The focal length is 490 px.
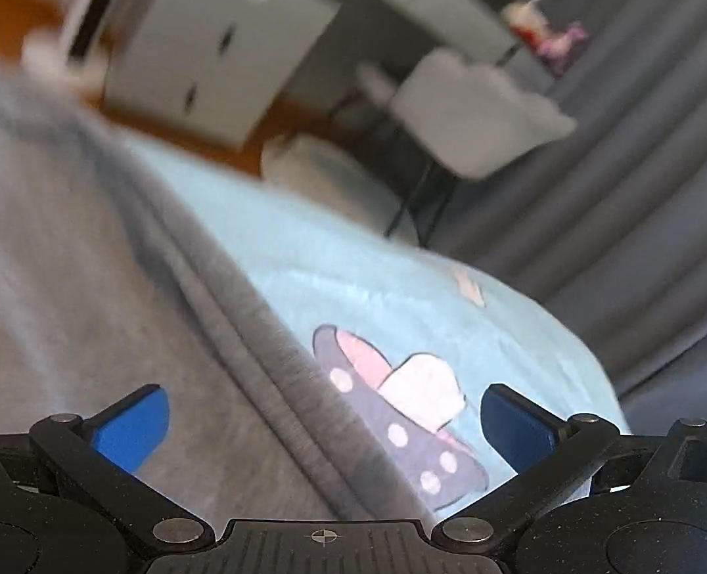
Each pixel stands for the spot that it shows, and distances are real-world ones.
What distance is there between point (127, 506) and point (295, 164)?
4.916ft

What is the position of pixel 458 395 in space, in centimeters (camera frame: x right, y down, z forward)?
(8.6, 8.9, 39.7)

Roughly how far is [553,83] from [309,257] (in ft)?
5.004

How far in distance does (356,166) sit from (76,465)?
1.735 m

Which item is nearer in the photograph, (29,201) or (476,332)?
(29,201)

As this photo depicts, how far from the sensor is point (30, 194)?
0.645 ft

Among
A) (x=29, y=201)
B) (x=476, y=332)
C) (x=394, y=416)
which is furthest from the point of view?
(x=476, y=332)

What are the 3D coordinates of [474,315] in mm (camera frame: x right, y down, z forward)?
(123, 29, 494)

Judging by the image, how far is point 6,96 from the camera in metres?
0.209

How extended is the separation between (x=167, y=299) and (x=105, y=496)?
167 millimetres

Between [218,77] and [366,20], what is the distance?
0.460 metres

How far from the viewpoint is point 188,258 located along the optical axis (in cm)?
24.3

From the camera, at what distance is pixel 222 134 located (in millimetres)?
1331

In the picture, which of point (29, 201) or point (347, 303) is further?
point (347, 303)

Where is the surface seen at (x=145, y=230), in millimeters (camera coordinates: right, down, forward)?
(-106, -29, 237)

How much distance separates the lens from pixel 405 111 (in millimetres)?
1280

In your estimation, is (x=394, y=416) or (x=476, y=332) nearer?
(x=394, y=416)

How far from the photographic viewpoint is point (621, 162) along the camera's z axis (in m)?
1.321

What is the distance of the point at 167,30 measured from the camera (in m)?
1.047

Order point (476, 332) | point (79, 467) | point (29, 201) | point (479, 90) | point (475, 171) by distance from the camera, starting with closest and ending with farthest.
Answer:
point (79, 467), point (29, 201), point (476, 332), point (479, 90), point (475, 171)

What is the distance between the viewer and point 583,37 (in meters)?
1.466

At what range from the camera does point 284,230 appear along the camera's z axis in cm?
36.8

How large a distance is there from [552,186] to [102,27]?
1.450 m
